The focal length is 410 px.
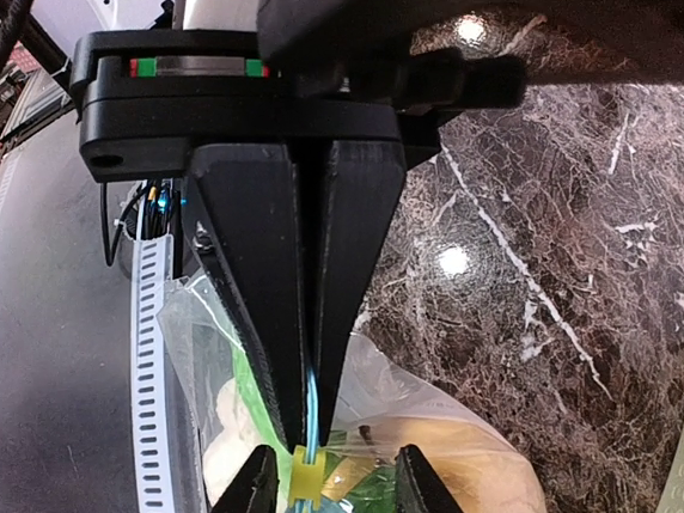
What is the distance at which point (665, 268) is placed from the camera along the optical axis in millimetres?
251

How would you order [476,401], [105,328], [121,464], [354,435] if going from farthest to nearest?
[105,328], [121,464], [476,401], [354,435]

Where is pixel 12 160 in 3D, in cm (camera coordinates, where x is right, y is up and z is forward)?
(-60.1, 17.5, 56.6)

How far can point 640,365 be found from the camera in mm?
230

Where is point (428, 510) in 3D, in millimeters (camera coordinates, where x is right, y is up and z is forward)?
(16, -47, 65)

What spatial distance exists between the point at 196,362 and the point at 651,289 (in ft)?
1.19

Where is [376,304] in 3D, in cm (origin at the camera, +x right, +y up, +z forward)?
(2.5, -3.5, 30.0)

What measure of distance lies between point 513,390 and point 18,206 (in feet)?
2.23

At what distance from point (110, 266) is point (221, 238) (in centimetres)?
36.8

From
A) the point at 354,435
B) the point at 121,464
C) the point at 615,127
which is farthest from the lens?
the point at 615,127

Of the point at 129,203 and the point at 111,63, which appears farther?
the point at 129,203

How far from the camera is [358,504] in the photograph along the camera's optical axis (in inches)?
3.83

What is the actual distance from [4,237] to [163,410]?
43.0 centimetres

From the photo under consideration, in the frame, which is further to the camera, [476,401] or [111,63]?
[476,401]

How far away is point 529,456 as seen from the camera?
0.747 feet

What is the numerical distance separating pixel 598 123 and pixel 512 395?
0.26 metres

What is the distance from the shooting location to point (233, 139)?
0.253 feet

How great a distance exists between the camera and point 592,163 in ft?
1.00

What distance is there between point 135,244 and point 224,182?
0.36 metres

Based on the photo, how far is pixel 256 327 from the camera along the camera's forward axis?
0.09 m

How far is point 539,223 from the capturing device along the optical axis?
11.59 inches

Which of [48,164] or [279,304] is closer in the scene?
[279,304]

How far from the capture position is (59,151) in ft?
1.69
